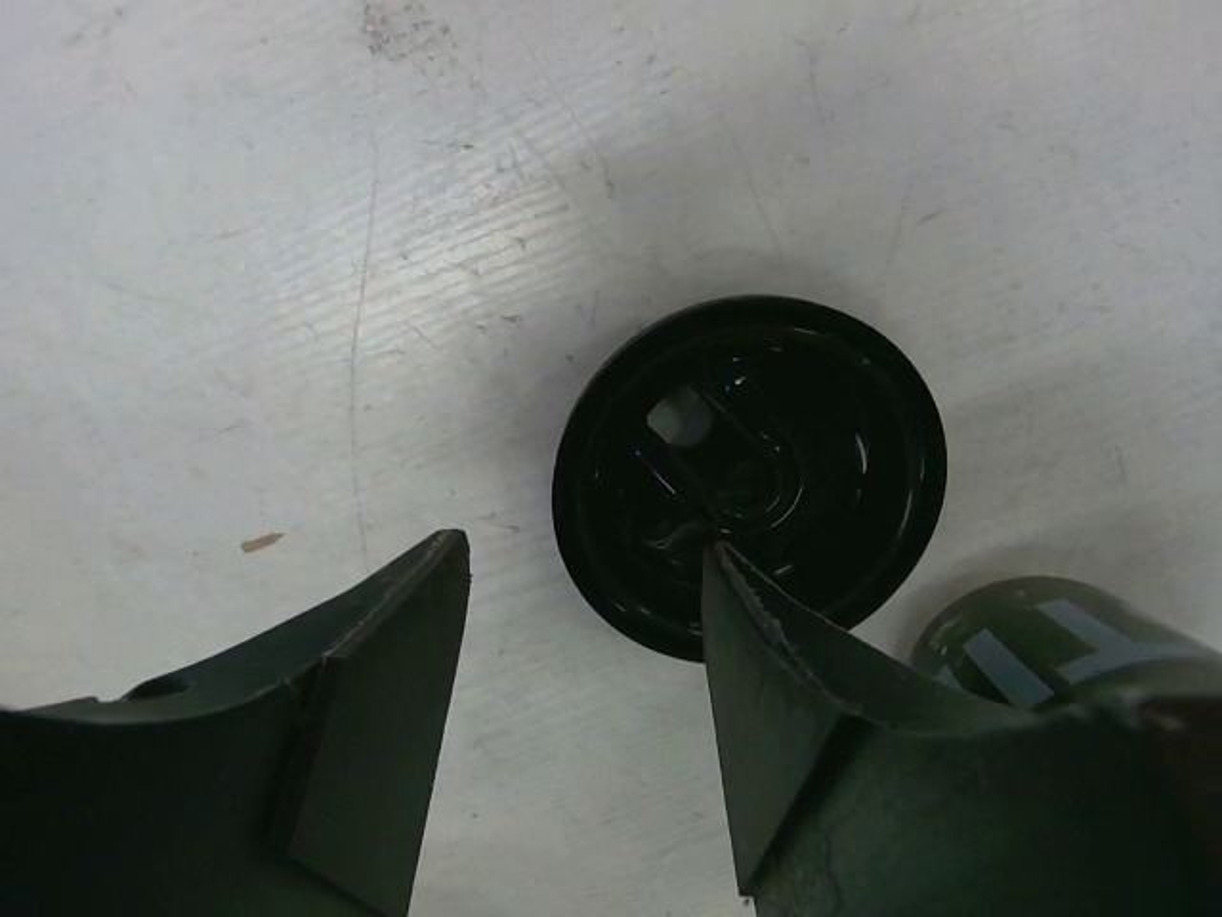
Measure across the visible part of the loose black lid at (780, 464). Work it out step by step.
Real size ≈ 9.0 cm
Endpoints: (552, 513), (944, 430)
Size in the image = sqrt((944 - 552)^2 + (513 - 430)^2) = 401 px
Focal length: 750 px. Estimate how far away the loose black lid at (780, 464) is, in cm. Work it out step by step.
Distance = focal length * real size / size in the image = 750 * 9.0 / 401 = 16.8 cm
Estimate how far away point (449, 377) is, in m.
0.185
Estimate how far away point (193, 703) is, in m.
0.067
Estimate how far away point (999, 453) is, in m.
0.190
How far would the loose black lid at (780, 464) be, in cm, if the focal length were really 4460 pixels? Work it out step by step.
Distance = focal length * real size / size in the image = 4460 * 9.0 / 401 = 100.1 cm
